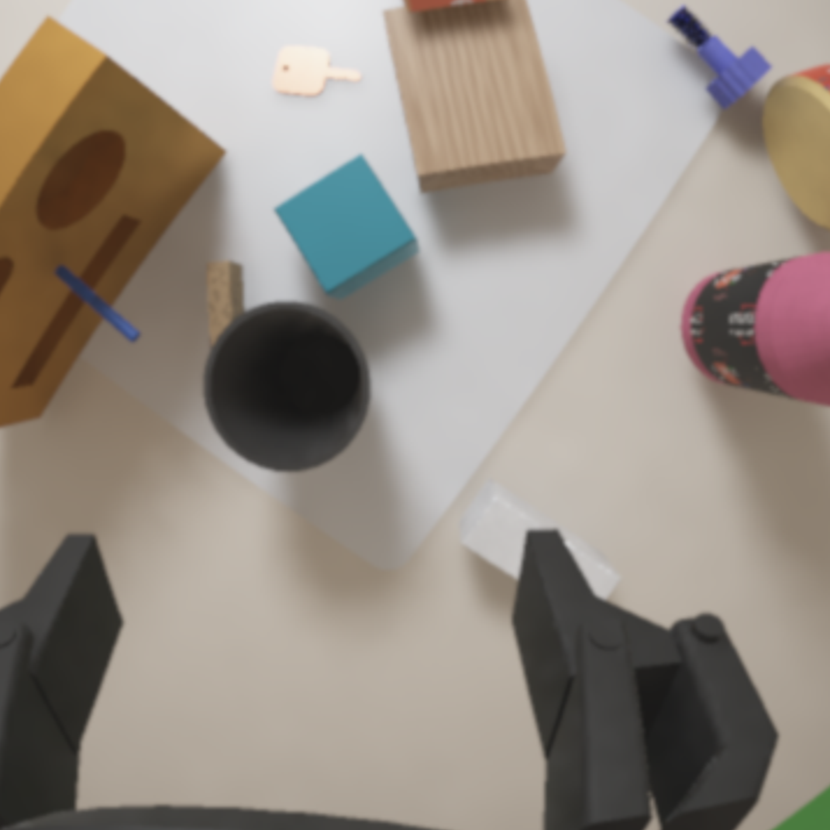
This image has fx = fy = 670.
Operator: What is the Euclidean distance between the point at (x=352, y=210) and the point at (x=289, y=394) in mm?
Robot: 105 millimetres
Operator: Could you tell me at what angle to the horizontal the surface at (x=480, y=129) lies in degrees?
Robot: 0 deg
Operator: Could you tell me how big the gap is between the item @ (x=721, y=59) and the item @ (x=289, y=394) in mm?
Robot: 230 millimetres
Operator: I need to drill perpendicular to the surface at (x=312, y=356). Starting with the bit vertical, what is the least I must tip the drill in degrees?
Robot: 0 deg
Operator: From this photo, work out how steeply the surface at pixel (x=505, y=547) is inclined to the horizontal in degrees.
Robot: 0 deg
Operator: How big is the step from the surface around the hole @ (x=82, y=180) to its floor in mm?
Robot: 19 millimetres
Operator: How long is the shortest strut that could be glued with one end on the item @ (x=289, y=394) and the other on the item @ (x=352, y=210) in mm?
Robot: 10 millimetres
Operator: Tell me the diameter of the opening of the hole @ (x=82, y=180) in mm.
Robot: 49 millimetres
